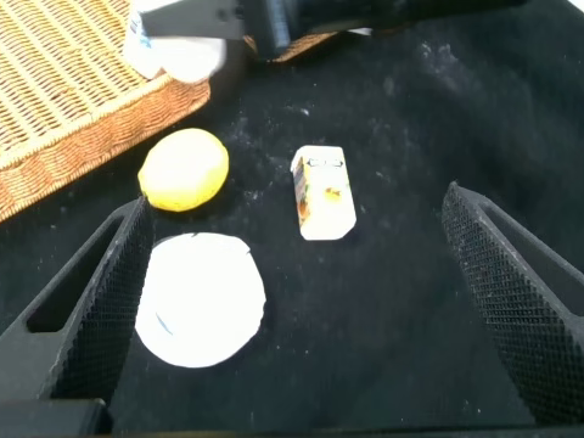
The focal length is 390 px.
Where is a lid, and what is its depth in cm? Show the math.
Pixel: (198, 298)
Edges: (189, 367), (216, 233)
Size in the image = √((216 − 189)² + (367 − 233)²) = 137 px
Physical size ≈ 10.5 cm
Distance = focal length × physical size / size in the image = 390 × 10.5 / 137 = 29.9 cm
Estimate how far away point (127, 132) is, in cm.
35.7
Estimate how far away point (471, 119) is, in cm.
48.2
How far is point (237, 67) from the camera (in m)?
0.445
